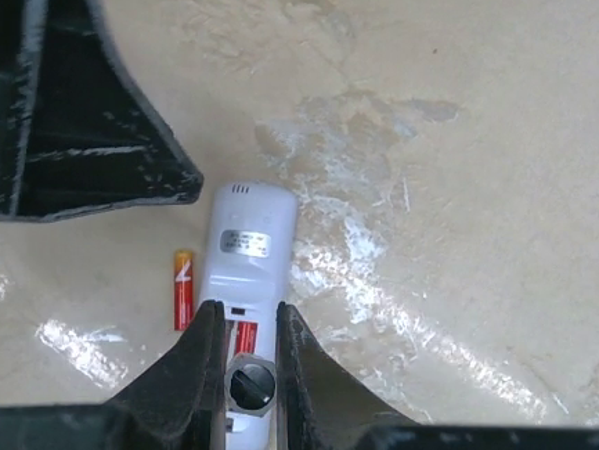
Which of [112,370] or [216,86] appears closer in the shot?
[112,370]

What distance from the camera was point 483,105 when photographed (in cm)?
31.9

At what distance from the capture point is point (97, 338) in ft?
0.943

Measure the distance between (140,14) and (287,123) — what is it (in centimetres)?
11.3

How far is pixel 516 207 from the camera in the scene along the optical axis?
307 mm

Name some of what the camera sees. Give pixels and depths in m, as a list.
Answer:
- small screwdriver (249, 384): 0.121 m

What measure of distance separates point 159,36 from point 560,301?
0.271 metres

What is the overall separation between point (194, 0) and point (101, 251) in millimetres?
160

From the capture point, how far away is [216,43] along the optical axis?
324 millimetres

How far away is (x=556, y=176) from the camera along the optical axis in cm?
31.1

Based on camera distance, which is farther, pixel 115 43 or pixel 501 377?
pixel 115 43

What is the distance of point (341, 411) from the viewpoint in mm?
76

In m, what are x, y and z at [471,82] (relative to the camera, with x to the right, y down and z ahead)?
(0.097, -0.081, 0.322)

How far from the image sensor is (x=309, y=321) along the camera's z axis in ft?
0.958

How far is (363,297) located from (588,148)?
151 millimetres

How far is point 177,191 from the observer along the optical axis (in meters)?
0.216

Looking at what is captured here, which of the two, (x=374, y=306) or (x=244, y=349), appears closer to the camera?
(x=244, y=349)

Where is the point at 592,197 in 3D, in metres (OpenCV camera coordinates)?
(0.160, -0.015, 0.309)
